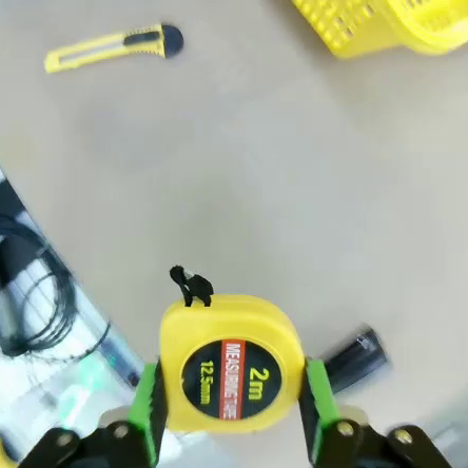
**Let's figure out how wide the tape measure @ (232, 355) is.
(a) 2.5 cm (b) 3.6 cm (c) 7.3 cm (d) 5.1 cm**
(d)

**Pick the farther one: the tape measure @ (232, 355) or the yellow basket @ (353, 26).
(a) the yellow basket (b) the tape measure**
(a)

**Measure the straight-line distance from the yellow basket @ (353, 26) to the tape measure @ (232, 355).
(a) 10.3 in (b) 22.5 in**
(a)

